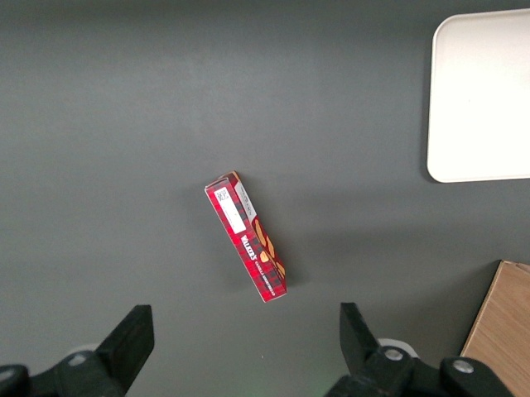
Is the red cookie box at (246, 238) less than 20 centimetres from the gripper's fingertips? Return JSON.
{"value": false}
